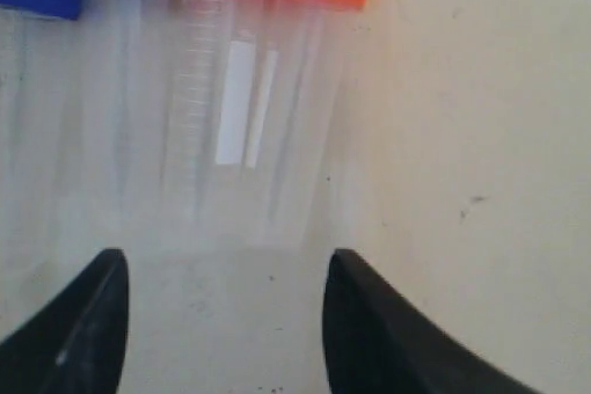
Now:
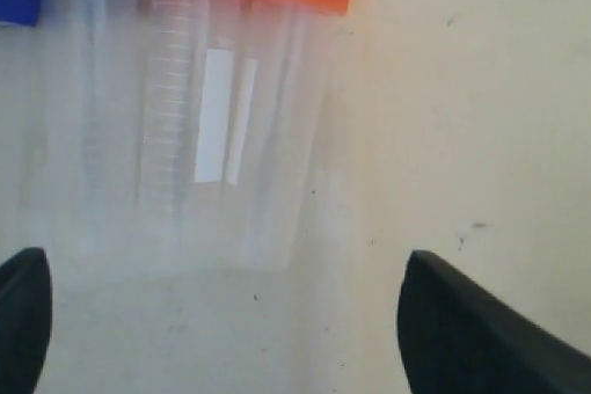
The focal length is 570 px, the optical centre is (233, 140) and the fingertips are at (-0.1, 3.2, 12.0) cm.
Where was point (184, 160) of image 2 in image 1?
[206, 143]
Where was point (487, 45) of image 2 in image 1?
[488, 35]
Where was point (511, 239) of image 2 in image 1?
[507, 211]
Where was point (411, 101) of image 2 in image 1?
[421, 90]
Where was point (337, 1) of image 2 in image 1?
out of view
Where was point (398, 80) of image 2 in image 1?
[409, 70]
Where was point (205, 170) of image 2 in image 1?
[226, 154]
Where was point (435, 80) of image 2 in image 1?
[442, 70]
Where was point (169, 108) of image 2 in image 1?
[195, 95]
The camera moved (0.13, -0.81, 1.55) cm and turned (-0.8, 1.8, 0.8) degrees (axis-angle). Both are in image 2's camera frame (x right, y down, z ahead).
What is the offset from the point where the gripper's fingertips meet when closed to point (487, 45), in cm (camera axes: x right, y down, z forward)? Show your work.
In image 1: (488, 35)
Lens distortion: small
Without the rotation = (488, 35) rotated by (0.8, -1.8, -0.8) degrees = (466, 25)
Shift in x = 466 - 487 = -21 px
Pixels from centre = 466 - 233 = 233 px
Depth = (focal length * move right - pixels from centre * move ahead) / shift = (570 * 0.13 - 233 * 1.55) / (-21) = (74.1 - 361.15) / (-21) = -287.05 / (-21) = 13.7 cm
Right of the camera = (x - centre x) * depth / focal length = (487 - 233) * 13.7 / 570 = 6.1 cm
Down from the camera = (y - centre y) * depth / focal length = (45 - 140) * 13.7 / 570 = -2.3 cm
From the fingertips = (right, down, depth) - fingertips = (6.1, -2.3, 13.7) - (-0.1, 3.2, 12.0) = (6.2, -5.5, 1.7) cm
Would the fingertips close on that exact spot? no
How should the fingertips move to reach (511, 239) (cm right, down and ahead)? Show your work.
In image 1: (507, 211)
Lens distortion: small
Without the rotation = (507, 211) rotated by (0.8, -1.8, -0.8) degrees = (486, 198)
Shift in y = 198 - 239 = -41 px
Pixels from centre = 198 - 140 = 58 px
Depth = (focal length * move down - pixels from centre * move ahead) / shift = (570 * (-0.81) - 58 * 1.55) / (-41) = (-461.7 - 89.9) / (-41) = -551.6 / (-41) = 13.5 cm
Right of the camera = (x - centre x) * depth / focal length = (511 - 233) * 13.5 / 570 = 6.6 cm
Down from the camera = (y - centre y) * depth / focal length = (239 - 140) * 13.5 / 570 = 2.3 cm
From the fingertips = (right, down, depth) - fingertips = (6.6, 2.3, 13.5) - (-0.1, 3.2, 12.0) = (6.7, -0.9, 1.5) cm
Would the fingertips close on that exact spot? no
